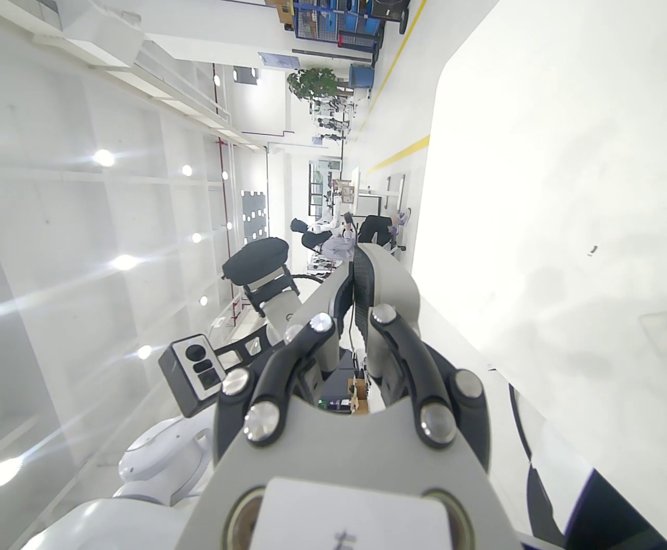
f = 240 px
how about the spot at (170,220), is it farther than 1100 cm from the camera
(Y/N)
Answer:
N
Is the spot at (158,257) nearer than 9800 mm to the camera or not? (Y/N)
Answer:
Y
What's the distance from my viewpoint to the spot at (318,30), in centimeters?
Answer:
395.6 cm
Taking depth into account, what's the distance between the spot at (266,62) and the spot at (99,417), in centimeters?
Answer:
694.3 cm
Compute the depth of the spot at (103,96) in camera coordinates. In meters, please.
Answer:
3.996 m
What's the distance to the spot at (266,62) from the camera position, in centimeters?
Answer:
450.3 cm
